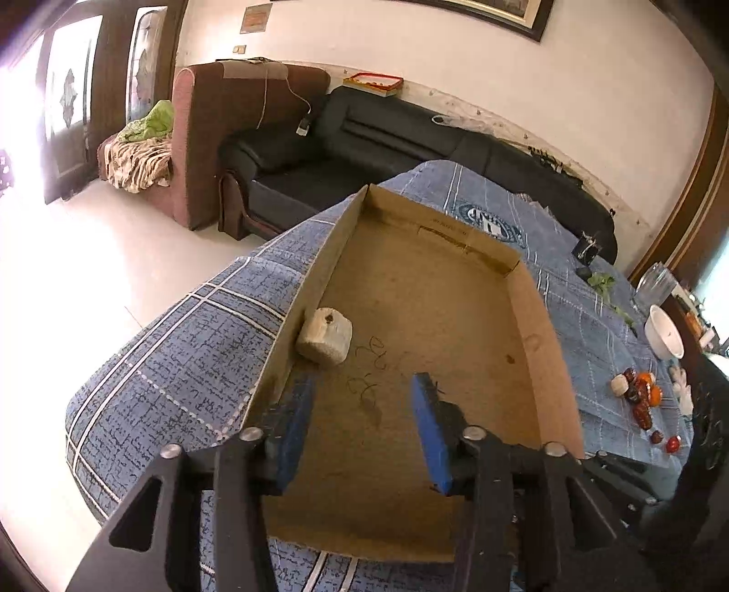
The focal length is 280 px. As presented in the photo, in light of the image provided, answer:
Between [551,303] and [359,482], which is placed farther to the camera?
[551,303]

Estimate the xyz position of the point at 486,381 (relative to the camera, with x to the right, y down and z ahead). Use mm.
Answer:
(93, 57, 193)

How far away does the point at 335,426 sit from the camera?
0.137 m

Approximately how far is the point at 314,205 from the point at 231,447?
3.500 ft

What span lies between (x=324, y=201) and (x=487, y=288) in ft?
3.059

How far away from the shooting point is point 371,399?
15.5 cm

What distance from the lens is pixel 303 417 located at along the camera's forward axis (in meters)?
0.094

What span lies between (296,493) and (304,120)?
5.399 feet

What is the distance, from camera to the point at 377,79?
1.209 m

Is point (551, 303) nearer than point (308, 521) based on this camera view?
No

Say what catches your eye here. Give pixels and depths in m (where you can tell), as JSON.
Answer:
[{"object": "pale beige round fruit", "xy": [325, 338], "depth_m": 0.139}, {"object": "shallow cardboard tray", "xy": [523, 291], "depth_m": 0.270}, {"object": "white bowl", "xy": [664, 337]}, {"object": "black sofa", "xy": [364, 141], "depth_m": 1.291}]

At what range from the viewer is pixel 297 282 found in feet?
0.670

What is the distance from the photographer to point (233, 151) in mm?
1066

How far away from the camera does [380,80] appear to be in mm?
1199

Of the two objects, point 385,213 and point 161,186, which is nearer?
point 385,213

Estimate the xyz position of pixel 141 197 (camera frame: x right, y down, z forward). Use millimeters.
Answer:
(-1552, -759, 1388)

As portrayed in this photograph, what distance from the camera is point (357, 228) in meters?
0.267

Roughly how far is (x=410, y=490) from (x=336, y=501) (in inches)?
1.57
